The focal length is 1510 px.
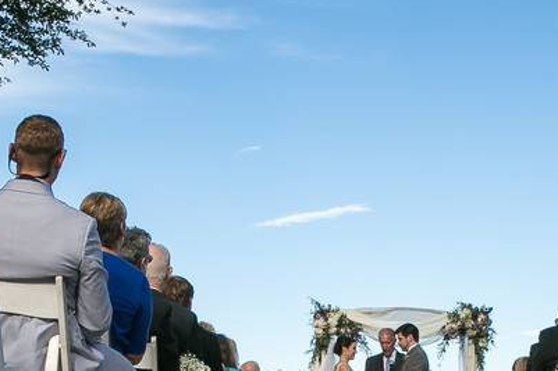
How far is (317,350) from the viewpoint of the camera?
2312cm

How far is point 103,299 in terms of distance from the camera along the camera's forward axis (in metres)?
7.44

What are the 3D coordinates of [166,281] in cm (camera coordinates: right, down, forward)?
(-84, 72, 1147)

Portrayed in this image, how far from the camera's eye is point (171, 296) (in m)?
11.4

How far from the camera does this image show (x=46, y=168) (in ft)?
25.1

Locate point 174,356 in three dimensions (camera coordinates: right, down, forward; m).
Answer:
(-0.71, 1.17, 10.47)

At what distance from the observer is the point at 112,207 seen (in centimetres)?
879

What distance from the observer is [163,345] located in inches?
407

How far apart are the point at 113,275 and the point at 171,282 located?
2.73 metres

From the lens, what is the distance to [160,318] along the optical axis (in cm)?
1052

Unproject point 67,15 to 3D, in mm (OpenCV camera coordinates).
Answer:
(-3111, -2504, 22472)

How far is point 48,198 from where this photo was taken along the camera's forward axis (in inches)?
294

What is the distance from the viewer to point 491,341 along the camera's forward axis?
76.4 ft
